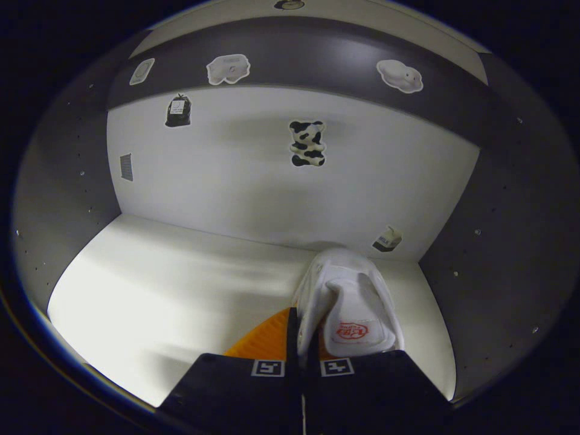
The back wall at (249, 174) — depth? Roughly 195 millimetres
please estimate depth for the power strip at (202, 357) The camera can't see the power strip from here.
